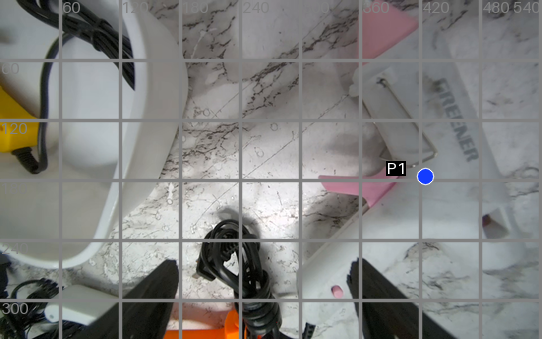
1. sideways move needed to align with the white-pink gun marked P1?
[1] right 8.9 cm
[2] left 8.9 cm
1
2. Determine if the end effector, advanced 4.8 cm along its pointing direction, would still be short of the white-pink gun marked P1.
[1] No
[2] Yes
1
